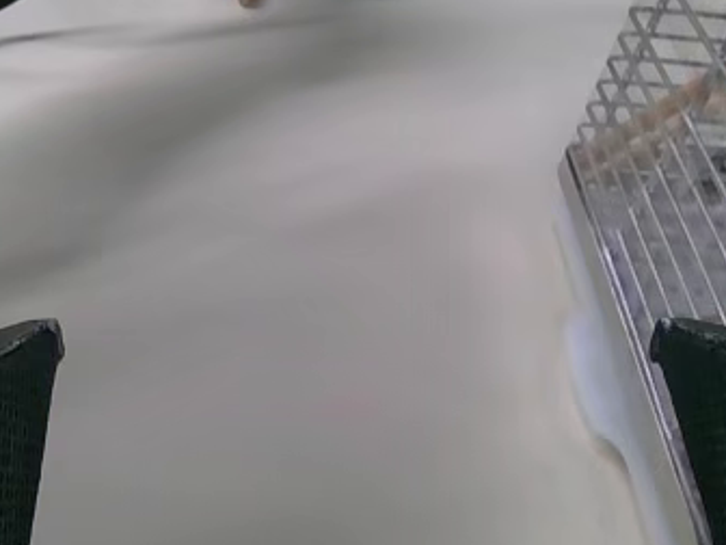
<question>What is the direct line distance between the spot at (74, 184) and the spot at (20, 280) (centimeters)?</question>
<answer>About 5.4 cm apart.</answer>
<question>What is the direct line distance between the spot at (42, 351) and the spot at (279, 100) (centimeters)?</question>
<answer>About 31.7 cm apart.</answer>
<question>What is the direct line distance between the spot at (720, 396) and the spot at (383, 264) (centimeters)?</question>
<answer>About 24.6 cm apart.</answer>
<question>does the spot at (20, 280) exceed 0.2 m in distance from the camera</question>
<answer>yes</answer>
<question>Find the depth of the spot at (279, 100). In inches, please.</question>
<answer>Roughly 15.5 in.</answer>
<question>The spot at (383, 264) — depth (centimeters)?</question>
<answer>Roughly 33.7 cm from the viewpoint.</answer>
